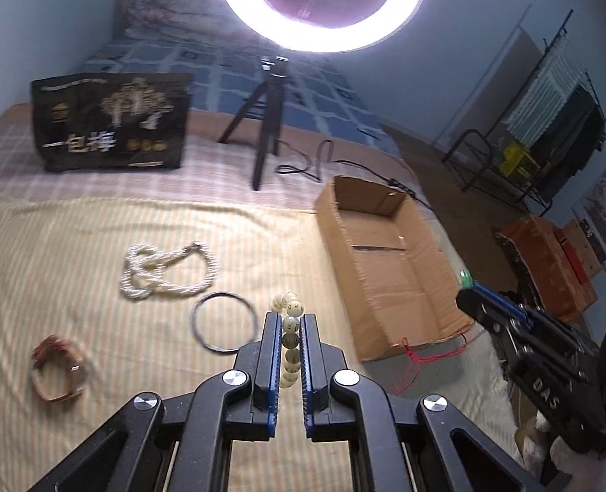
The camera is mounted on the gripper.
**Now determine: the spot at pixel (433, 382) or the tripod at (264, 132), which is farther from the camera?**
The tripod at (264, 132), it's more distant.

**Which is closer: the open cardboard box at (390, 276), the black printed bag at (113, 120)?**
Should be the black printed bag.

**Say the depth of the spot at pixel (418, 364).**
Somewhere near 349 millimetres.

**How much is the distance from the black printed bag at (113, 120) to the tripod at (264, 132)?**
That's roughly 222 millimetres.

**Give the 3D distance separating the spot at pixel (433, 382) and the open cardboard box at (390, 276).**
Around 171 millimetres, point to point.

